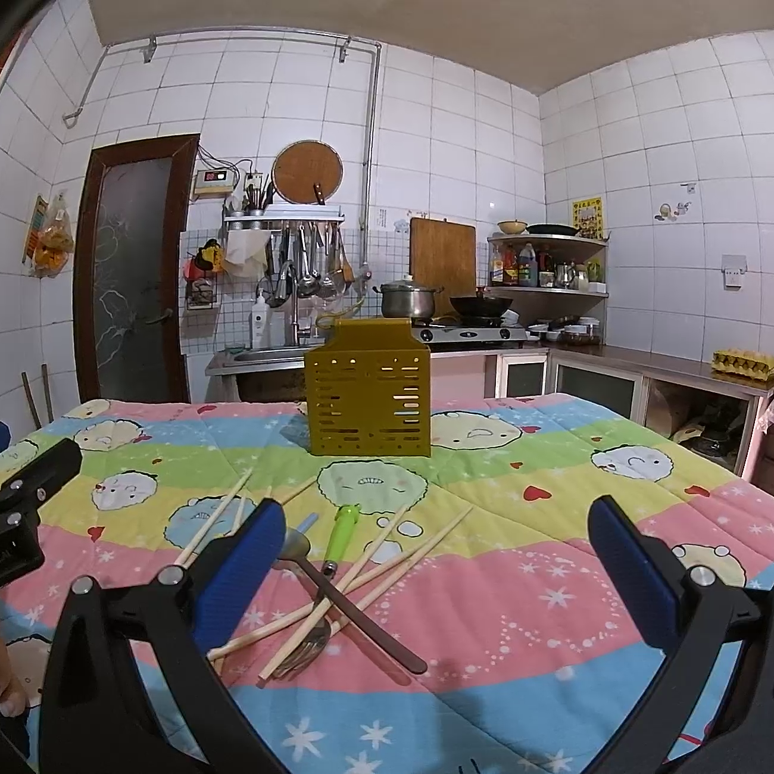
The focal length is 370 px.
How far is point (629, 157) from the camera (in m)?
1.643
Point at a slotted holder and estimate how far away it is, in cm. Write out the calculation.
Pixel: (368, 405)
Endpoints: (305, 387), (430, 387)
Size in the image = 430 − 305 = 125 px
Actual size ≈ 15.0 cm
Depth = focal length × actual size / size in the image = 370 × 15.0 / 125 = 44.4 cm
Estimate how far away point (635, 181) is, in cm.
165.7
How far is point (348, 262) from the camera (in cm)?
174.8
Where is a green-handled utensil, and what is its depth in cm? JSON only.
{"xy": [342, 533], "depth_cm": 27.0}
